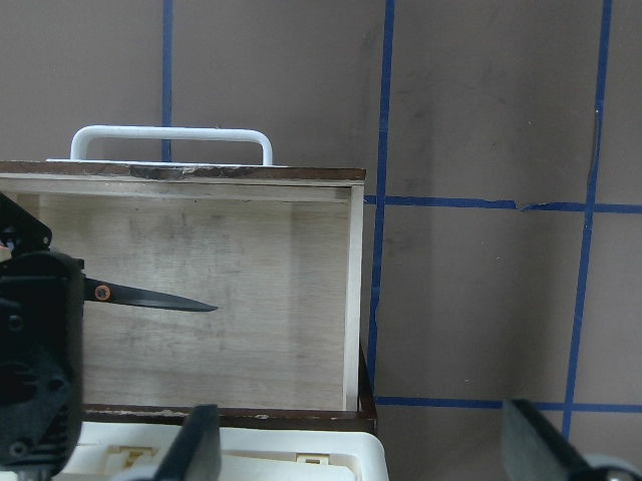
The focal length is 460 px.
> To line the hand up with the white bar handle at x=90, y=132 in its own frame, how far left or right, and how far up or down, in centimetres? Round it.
21 to the left, 13 up
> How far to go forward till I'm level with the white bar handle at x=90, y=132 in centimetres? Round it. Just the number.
24
